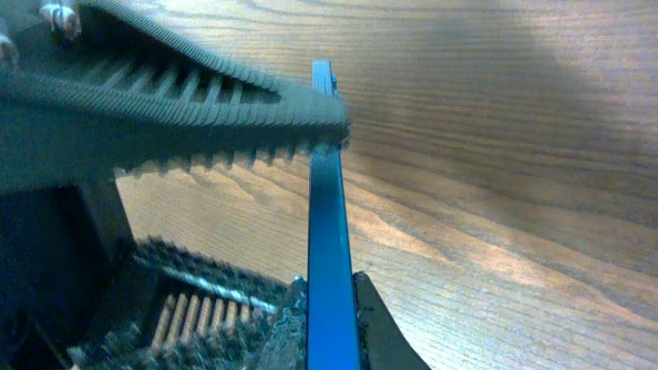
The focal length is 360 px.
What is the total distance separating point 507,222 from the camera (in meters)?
0.23

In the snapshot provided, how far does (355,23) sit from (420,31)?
0.07 metres

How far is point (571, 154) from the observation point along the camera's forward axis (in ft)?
0.72

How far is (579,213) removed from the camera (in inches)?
8.24

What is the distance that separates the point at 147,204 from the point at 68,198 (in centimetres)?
33.2

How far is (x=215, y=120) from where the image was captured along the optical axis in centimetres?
6.1

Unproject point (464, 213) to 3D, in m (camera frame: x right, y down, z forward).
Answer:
(0.089, 0.019, 0.239)

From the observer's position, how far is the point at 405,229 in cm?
25.4

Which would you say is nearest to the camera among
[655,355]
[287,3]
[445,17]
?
[655,355]

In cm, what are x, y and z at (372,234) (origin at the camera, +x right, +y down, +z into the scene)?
(3.2, 3.6, 26.5)

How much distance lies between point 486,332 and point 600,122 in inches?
5.65

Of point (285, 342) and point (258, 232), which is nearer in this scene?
point (285, 342)

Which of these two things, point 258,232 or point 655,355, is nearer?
point 655,355

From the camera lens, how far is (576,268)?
0.20 meters

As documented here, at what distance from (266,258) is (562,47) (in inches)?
10.56

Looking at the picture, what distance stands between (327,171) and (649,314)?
7.40 inches

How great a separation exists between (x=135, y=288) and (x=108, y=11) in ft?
0.30

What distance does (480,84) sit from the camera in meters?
0.26

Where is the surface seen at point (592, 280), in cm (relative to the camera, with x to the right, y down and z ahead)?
(14.2, 5.2, 19.7)

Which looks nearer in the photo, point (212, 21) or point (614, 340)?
point (614, 340)

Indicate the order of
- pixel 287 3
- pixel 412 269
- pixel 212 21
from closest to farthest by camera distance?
pixel 412 269 < pixel 287 3 < pixel 212 21

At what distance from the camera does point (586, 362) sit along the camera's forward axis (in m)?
0.19

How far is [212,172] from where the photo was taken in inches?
14.64
